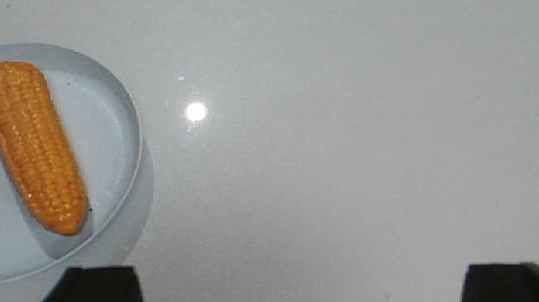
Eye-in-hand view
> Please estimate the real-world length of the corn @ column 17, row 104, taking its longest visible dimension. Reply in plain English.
Approximately 128 millimetres.
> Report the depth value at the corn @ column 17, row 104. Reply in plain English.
I'd say 417 millimetres.
